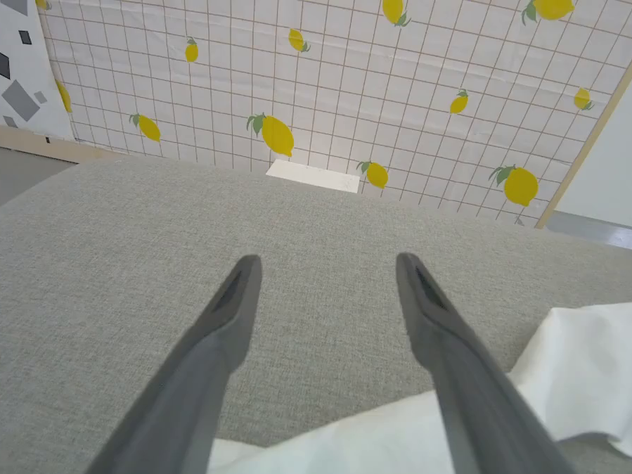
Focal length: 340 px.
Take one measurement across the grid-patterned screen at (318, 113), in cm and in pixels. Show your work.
Real size ≈ 127.7 cm
Edge pixels: (71, 113), (603, 113)
Apparent size = 603 − 71 = 532 px
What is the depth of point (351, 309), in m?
0.22
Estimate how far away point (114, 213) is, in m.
0.28
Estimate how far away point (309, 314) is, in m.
0.21
